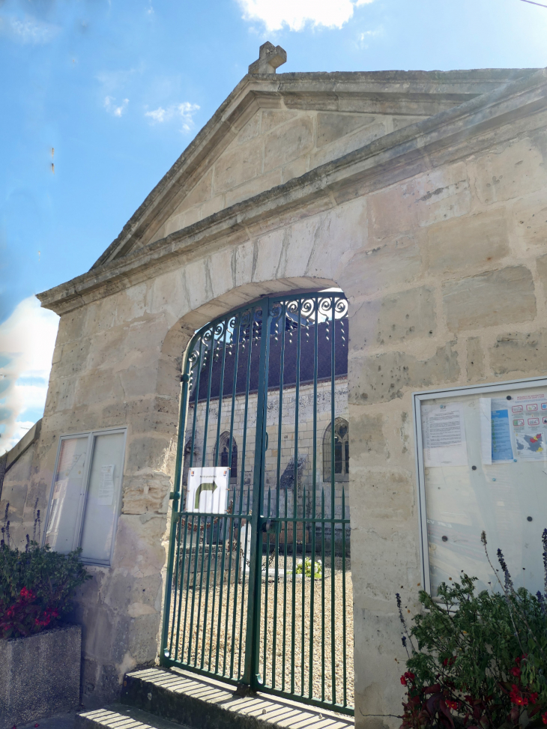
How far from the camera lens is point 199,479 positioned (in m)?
3.83

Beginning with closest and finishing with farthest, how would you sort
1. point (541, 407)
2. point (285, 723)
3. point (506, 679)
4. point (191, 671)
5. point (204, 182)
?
point (506, 679), point (541, 407), point (285, 723), point (191, 671), point (204, 182)

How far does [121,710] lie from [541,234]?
3.76m

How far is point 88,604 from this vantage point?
3863 mm

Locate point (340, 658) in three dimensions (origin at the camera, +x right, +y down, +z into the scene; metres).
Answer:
(0.58, 2.53, 4.37)

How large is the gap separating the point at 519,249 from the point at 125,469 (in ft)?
10.1

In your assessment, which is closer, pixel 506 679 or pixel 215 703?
pixel 506 679

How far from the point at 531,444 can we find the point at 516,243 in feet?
3.17

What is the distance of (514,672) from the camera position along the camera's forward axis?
1651 millimetres

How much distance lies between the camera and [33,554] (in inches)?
152

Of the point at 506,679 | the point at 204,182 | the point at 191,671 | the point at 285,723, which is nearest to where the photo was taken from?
the point at 506,679

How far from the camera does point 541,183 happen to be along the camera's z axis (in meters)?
2.45

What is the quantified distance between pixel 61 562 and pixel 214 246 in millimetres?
2650

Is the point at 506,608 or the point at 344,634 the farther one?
the point at 344,634

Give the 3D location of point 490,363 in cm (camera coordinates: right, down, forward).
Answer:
(100, 0, 235)

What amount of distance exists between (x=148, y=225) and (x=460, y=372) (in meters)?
3.39

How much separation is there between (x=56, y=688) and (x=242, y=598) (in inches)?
58.6

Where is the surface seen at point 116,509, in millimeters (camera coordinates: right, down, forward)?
(-1197, 1108, 3881)

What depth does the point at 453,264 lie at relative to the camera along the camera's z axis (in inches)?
103

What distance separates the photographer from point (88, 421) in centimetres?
441

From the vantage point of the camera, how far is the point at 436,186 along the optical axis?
281 centimetres

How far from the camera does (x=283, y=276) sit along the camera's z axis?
11.1 feet

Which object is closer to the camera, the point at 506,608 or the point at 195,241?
the point at 506,608
